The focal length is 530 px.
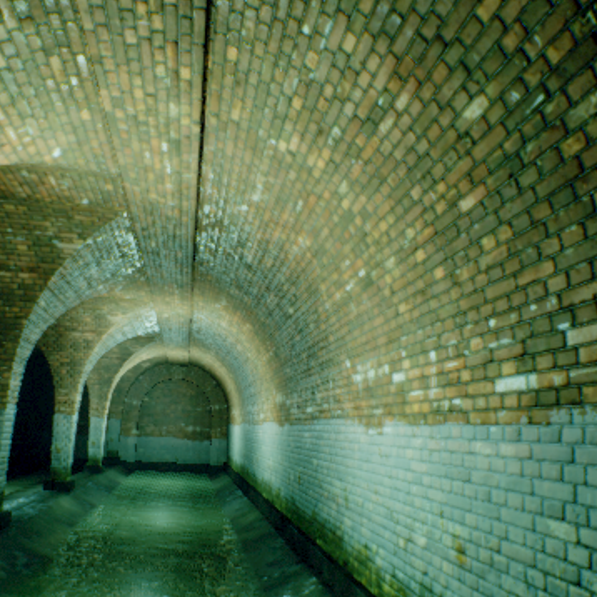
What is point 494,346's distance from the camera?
3.33 meters

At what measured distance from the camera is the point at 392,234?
4380 millimetres

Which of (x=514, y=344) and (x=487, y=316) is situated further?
(x=487, y=316)

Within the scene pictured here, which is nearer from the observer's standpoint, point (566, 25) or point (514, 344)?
point (566, 25)

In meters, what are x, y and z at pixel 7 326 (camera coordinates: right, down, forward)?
(-4.39, 0.42, 7.57)

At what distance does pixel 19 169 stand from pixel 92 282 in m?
3.29

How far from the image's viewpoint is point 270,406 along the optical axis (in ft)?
36.9

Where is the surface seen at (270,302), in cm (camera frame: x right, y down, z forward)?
(-48, 10, 843)

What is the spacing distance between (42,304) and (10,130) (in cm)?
398

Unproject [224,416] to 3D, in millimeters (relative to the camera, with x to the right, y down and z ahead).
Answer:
(-3292, 5140, 22395)

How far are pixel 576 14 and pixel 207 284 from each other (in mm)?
7940

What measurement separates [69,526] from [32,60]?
818cm

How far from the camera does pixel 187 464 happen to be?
21.9 m

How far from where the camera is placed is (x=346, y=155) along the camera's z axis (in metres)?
4.32

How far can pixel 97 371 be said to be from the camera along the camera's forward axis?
16910 mm

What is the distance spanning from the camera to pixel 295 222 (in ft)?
19.0

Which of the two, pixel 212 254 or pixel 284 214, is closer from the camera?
pixel 284 214

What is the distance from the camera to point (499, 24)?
272cm

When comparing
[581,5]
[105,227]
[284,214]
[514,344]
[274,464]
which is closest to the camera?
[581,5]

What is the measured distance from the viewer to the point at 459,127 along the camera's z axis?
325 centimetres

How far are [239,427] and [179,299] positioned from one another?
26.6 feet

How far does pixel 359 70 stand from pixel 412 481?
3006 millimetres

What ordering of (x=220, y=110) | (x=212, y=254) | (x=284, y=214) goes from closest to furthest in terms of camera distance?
(x=220, y=110), (x=284, y=214), (x=212, y=254)
